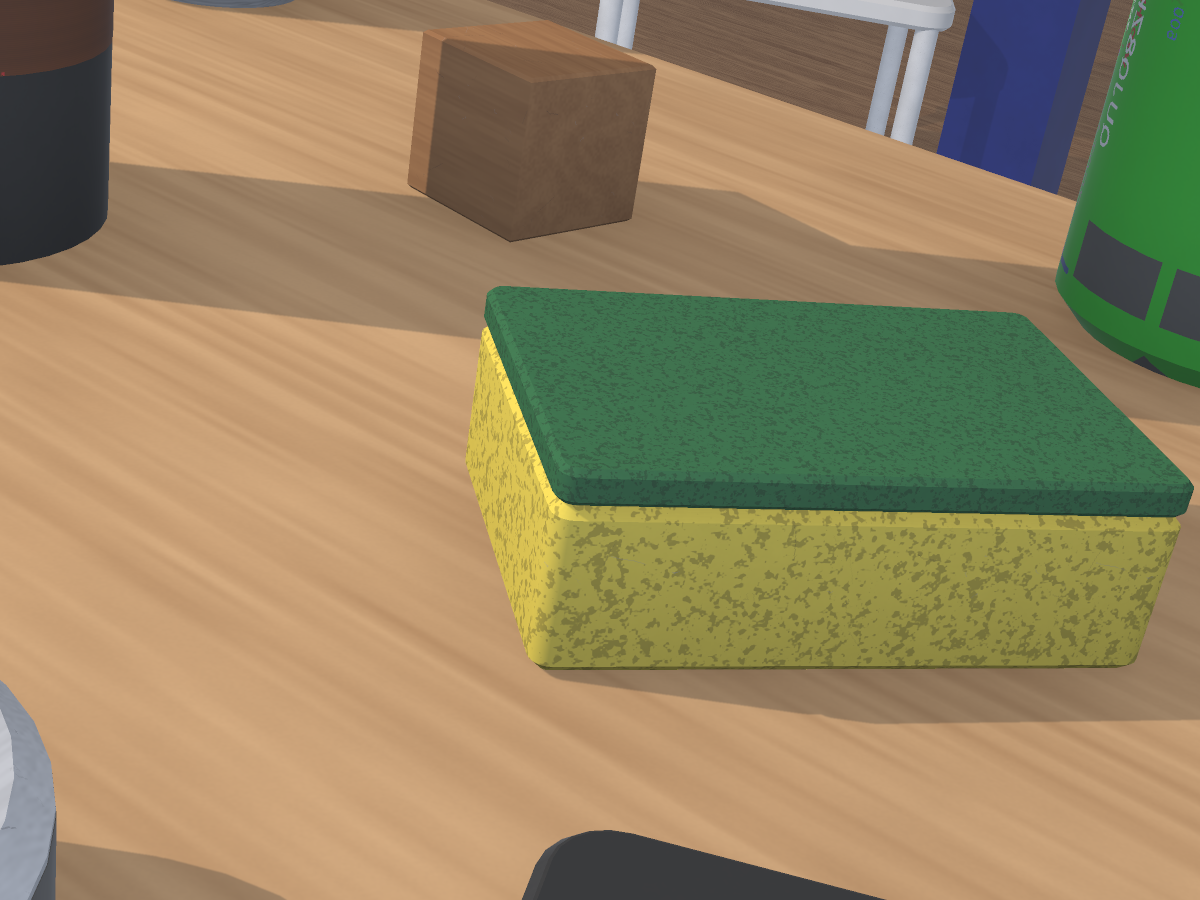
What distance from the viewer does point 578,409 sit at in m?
0.273

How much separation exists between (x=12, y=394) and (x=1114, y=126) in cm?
24.7

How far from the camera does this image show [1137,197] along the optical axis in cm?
40.4

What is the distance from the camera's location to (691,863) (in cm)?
22.6

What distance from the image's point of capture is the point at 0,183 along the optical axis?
365 millimetres

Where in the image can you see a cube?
(529, 127)

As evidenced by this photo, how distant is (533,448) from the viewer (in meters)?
0.276

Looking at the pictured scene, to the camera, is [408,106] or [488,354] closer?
[488,354]

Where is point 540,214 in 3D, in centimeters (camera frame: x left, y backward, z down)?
(1.4, -43.0, -5.6)

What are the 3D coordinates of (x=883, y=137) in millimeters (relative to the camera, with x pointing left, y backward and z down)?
(-86, -552, -95)

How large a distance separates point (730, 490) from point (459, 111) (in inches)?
7.68

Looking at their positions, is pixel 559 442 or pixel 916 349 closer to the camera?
pixel 559 442

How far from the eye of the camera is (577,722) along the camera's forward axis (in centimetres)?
26.3

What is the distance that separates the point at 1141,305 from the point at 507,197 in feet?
0.480

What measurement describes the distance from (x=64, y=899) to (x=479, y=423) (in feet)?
0.395

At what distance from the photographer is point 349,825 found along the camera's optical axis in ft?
0.773

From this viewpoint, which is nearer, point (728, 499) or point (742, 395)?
point (728, 499)

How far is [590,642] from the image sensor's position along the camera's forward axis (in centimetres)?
27.0
